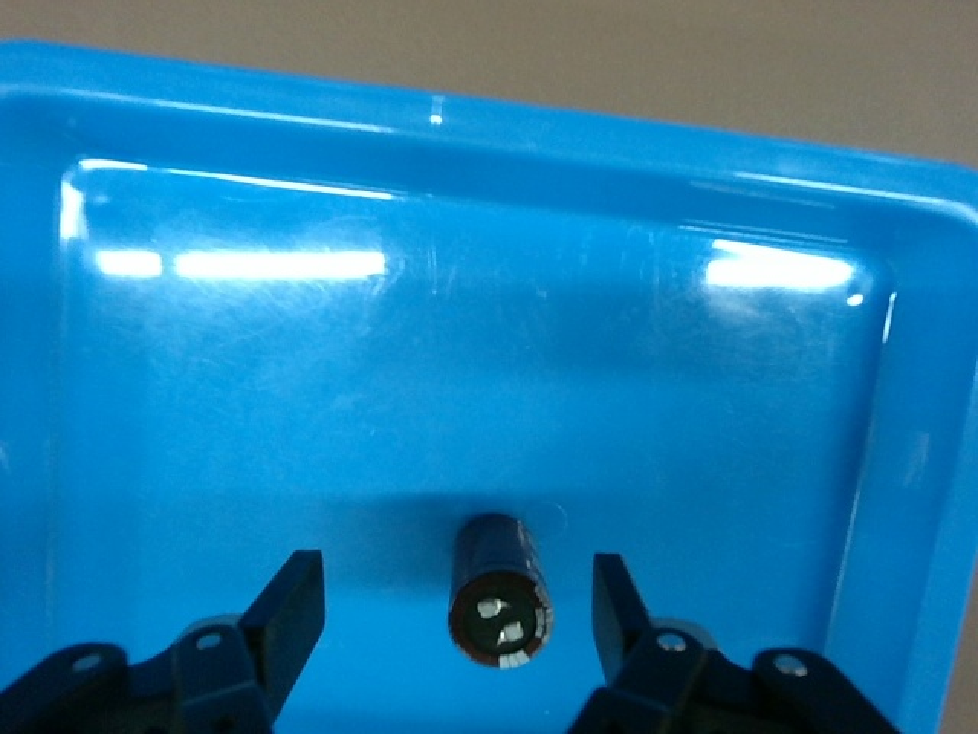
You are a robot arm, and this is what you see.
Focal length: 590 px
In this frame, does nudging the blue tray at (344, 320) right put more distance between it and the gripper? True or false? false
Measured from the camera's view, what's the offset of the blue tray at (344, 320) from the capacitor at (500, 612) in left/right, up/down and forward/back? left: 52 millimeters / up: 83 millimeters / forward: 38 millimeters
